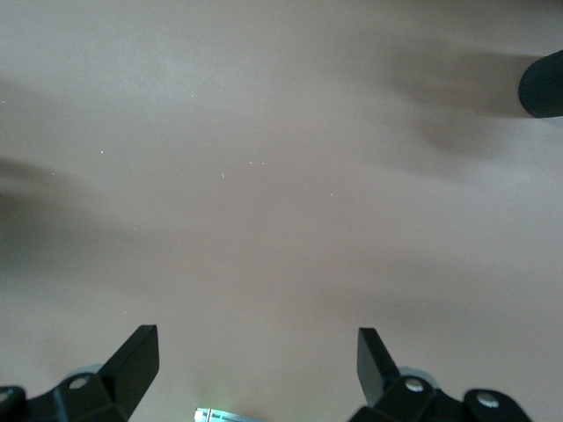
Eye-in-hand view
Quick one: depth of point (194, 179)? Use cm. 60.6 centimeters
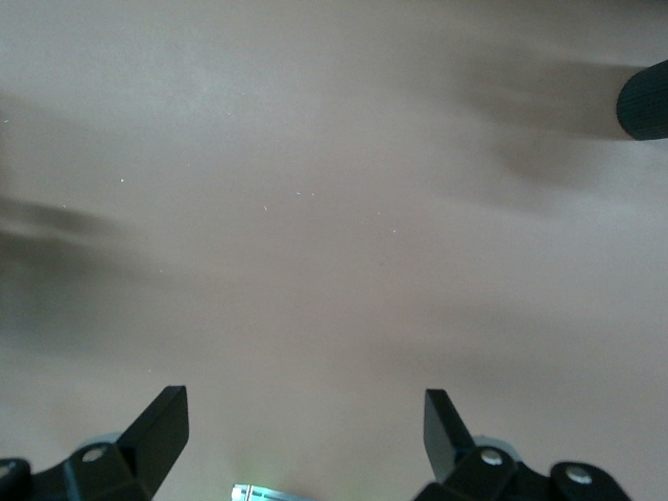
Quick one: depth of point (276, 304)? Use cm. 62.8 centimeters
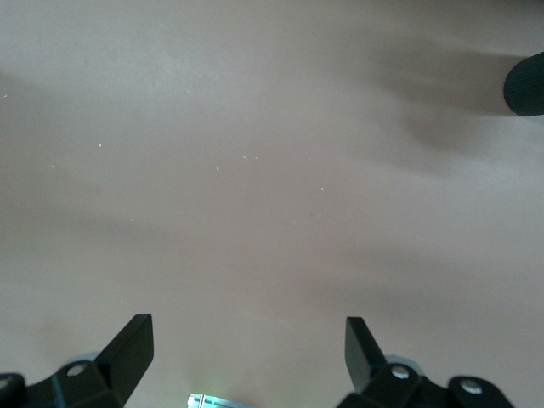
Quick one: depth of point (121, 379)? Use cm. 12.2 centimeters
